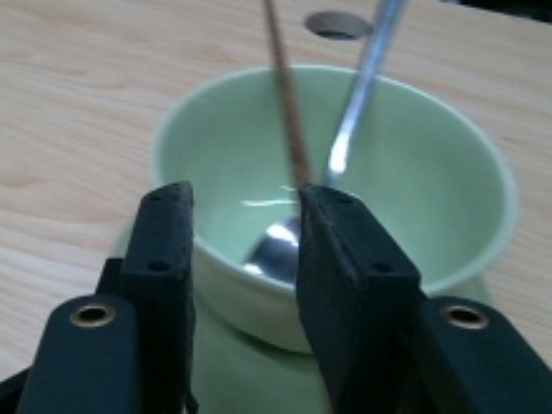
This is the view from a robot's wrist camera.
How far would I have to move to get from the surface at (329,96) to the green bowl located at (437,181) in a straight line?
Answer:
5.7cm.
distance from camera to the green bowl located at (437,181)?
Answer:
22.4cm.
depth from camera for the surface at (329,96)
Answer:
23.9cm.
What is the Euclidean distance between the surface at (347,121) and the surface at (332,91)?
Answer:
1.8cm.
